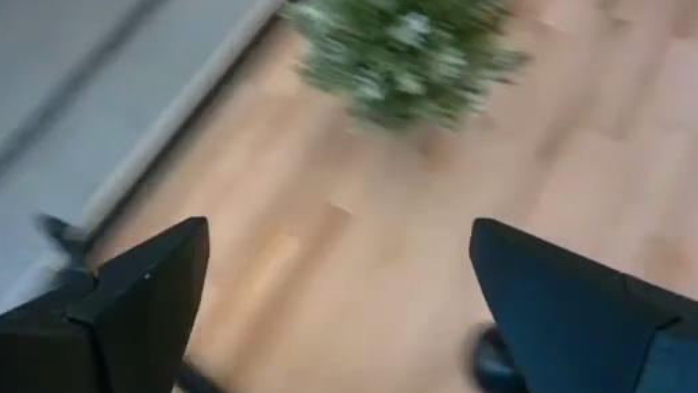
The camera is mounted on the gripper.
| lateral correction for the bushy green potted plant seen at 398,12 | right |
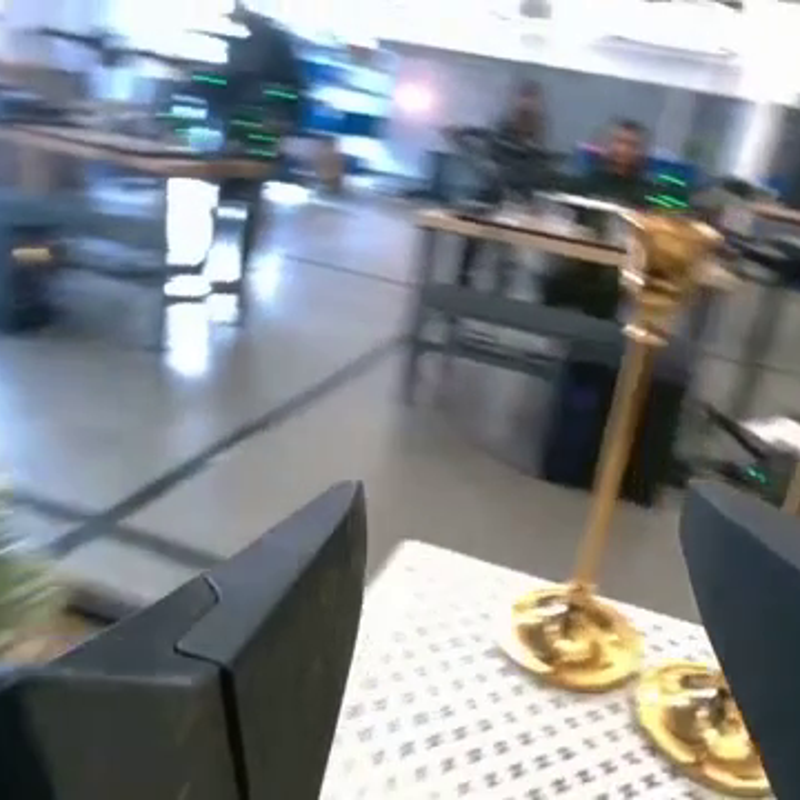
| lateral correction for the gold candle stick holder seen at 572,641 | right |
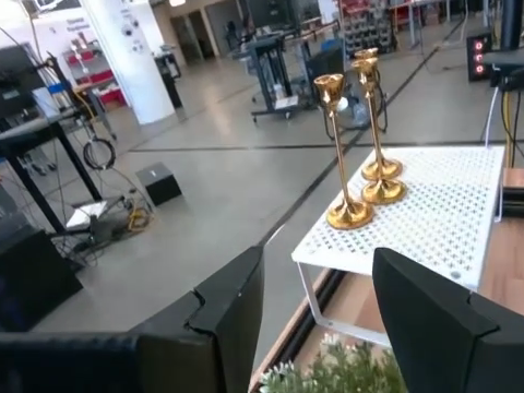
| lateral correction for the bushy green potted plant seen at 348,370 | right |
